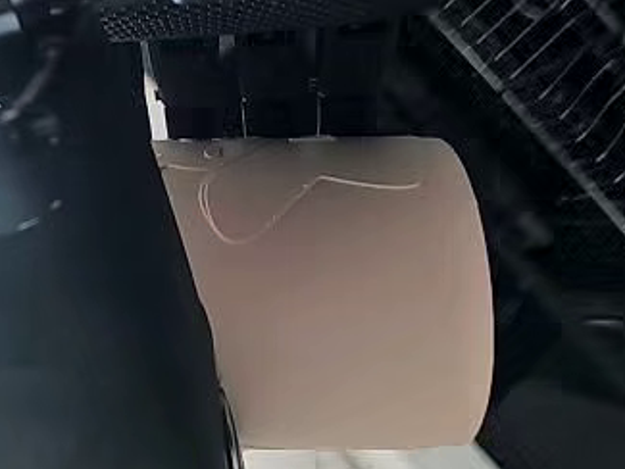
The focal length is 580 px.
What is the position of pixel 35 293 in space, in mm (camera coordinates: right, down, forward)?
(-31, 7, 60)

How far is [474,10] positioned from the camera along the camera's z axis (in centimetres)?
42.5

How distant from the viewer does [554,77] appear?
1.448 feet

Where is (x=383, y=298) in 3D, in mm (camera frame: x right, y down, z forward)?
(12, 12, 114)

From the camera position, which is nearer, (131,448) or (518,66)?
(131,448)

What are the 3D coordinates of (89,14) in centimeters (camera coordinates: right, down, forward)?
(-2.3, -2.3, 5.5)

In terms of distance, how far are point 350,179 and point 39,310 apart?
0.241 ft

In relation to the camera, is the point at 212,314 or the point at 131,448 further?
the point at 212,314

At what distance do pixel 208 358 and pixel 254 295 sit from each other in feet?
0.083

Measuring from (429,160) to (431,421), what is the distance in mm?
51

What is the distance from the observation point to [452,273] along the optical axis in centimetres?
12.1

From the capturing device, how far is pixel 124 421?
0.239 feet

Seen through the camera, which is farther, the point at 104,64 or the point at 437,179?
the point at 437,179

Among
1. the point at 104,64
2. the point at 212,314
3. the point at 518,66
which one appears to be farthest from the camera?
the point at 518,66

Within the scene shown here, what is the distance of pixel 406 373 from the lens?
0.115 m

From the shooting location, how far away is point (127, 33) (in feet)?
0.241

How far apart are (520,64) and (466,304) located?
0.358m

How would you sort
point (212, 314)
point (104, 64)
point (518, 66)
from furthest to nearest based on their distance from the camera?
1. point (518, 66)
2. point (212, 314)
3. point (104, 64)

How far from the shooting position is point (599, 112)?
449 millimetres

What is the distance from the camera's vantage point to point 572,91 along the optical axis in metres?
0.445

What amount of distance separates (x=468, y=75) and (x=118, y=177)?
40.0 cm

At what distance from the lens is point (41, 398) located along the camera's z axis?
67 mm
